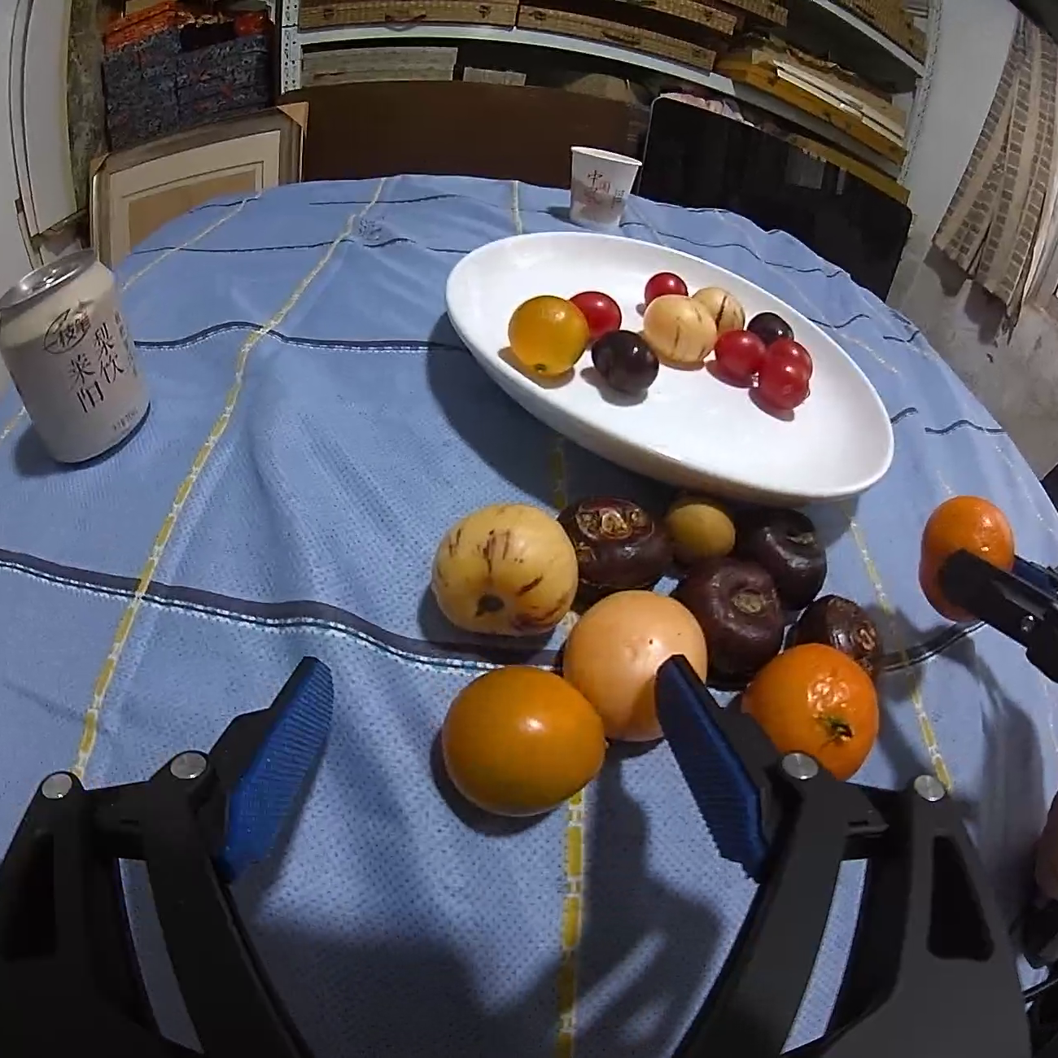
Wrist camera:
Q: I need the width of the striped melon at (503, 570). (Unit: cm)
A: About 4.1 cm.
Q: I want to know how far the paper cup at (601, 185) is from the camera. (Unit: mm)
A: 396 mm.
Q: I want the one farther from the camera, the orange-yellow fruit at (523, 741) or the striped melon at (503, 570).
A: I'd go with the striped melon.
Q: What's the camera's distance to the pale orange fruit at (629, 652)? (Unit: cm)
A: The pale orange fruit at (629, 652) sits about 12.6 cm away.
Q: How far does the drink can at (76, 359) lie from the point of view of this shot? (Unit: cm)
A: The camera is 14.6 cm from the drink can at (76, 359).
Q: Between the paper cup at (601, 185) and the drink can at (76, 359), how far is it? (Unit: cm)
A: Around 46.4 cm, point to point.
